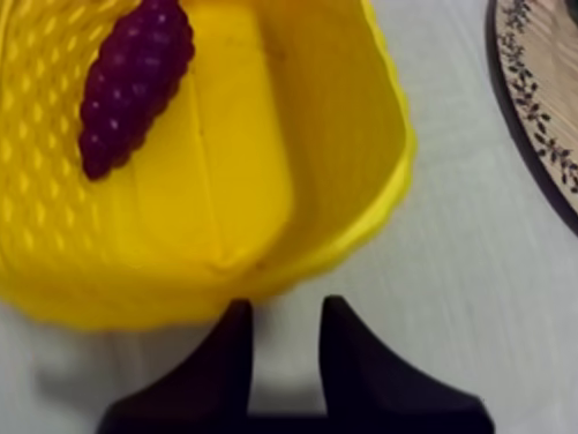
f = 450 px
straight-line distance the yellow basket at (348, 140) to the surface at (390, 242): 7.8cm
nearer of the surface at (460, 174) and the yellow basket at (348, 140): The yellow basket at (348, 140)
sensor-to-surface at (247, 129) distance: 28.6cm
